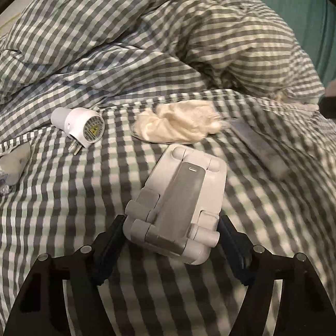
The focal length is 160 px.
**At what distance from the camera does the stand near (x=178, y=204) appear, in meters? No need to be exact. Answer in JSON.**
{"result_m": 0.11}

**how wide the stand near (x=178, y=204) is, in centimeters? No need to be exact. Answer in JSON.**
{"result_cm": 6}

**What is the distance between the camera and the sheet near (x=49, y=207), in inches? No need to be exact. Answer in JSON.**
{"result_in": 5}

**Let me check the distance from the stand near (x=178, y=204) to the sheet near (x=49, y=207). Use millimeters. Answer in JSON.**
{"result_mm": 124}

